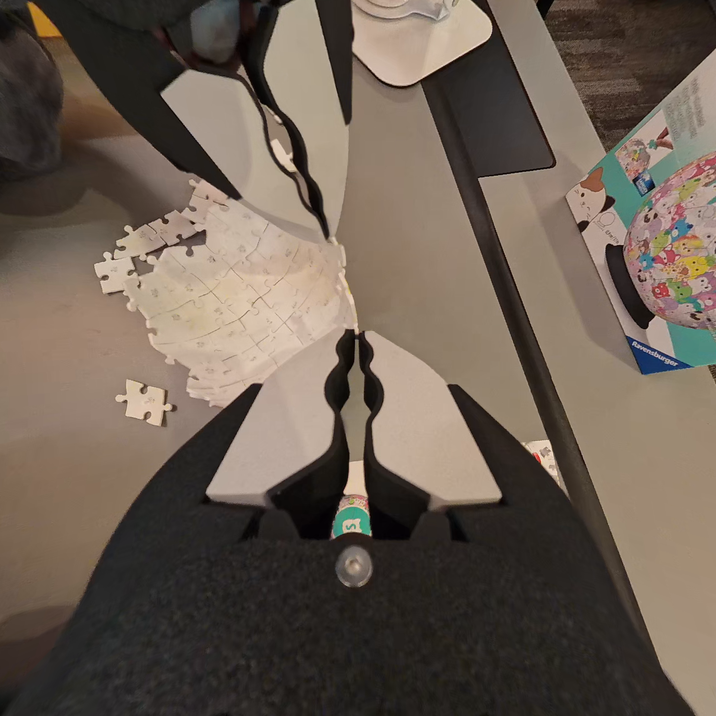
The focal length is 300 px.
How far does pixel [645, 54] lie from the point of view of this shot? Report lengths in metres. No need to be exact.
Depth: 1.40 metres.

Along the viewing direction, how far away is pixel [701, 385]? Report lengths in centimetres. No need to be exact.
28 centimetres or so.

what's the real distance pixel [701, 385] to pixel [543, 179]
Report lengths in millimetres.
Around 246 millimetres.

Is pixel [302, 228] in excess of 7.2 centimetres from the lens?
Yes

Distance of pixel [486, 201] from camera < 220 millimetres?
No

